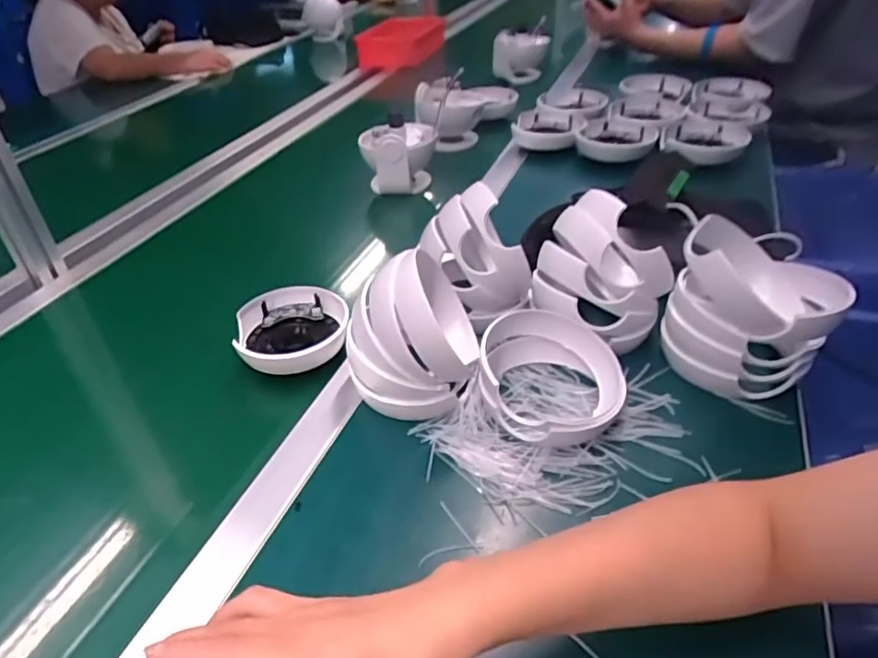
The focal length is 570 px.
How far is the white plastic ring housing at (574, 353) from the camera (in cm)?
48.6
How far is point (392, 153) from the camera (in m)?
0.82
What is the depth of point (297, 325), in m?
0.56
